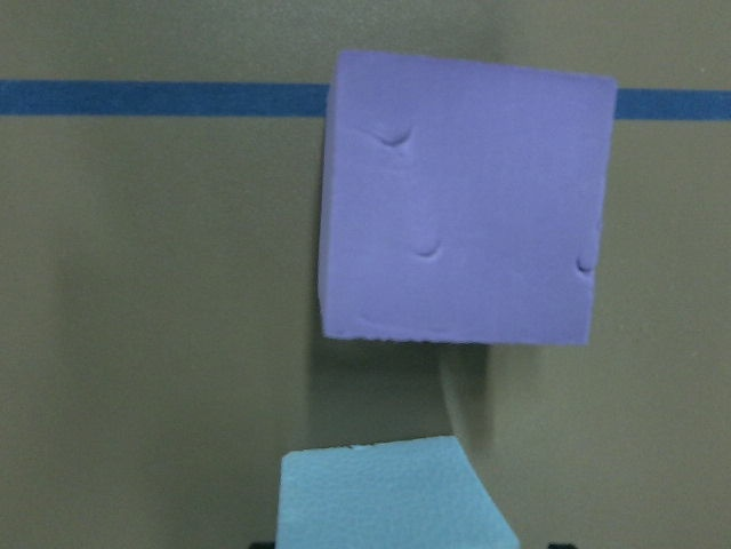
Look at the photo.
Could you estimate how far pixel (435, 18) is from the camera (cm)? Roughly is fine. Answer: I'd say 17 centimetres.
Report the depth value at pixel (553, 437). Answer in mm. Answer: About 191 millimetres from the camera.
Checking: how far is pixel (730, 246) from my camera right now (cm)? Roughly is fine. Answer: About 19 centimetres.
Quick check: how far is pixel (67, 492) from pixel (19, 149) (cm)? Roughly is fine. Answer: About 11 centimetres.
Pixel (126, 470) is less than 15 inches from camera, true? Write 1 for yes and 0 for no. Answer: 1
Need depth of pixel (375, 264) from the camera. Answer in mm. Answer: Pixel (375, 264) sits about 113 millimetres away.
